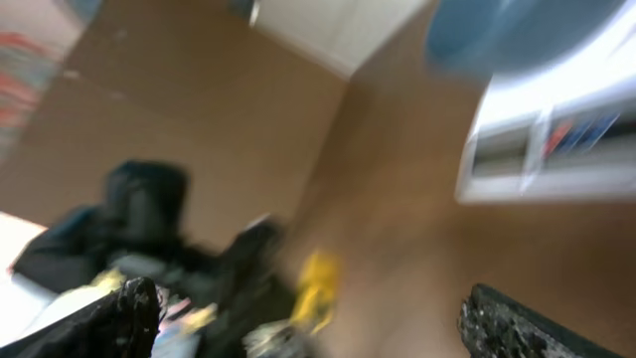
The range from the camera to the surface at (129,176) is 28.4 centimetres.
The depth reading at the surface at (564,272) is 20.7 centimetres.
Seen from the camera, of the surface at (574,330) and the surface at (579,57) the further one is the surface at (579,57).
